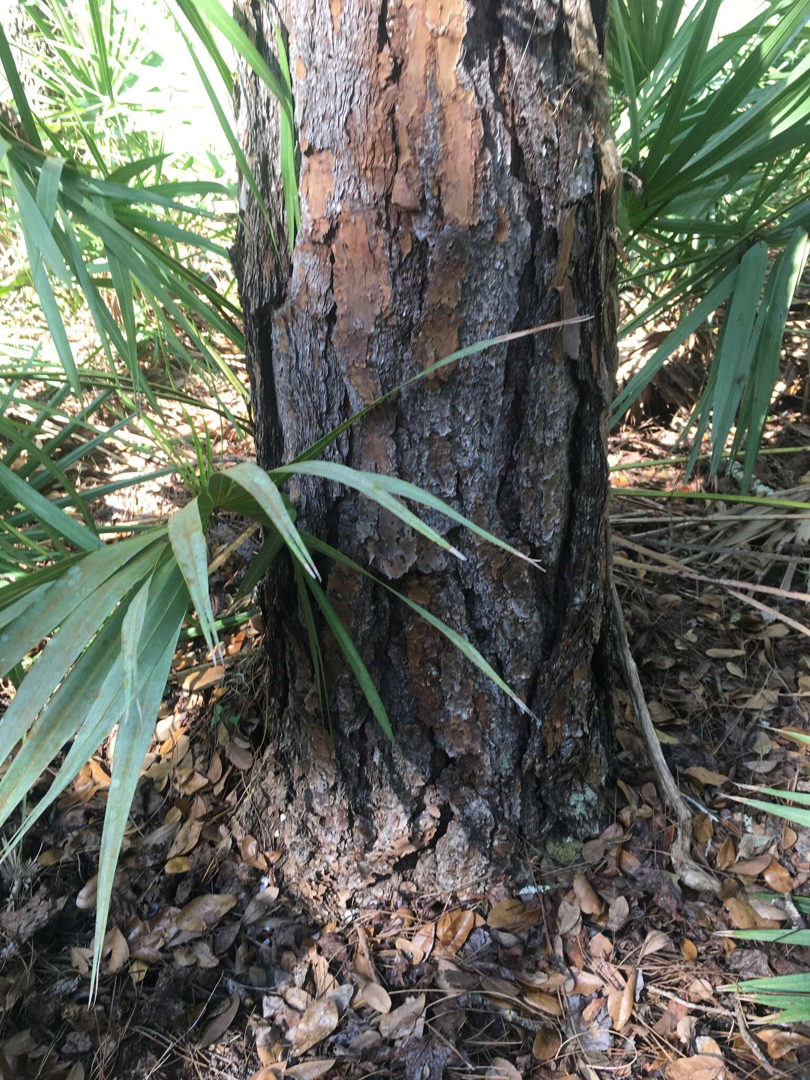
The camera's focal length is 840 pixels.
depth from camera for the exposed root
36 inches
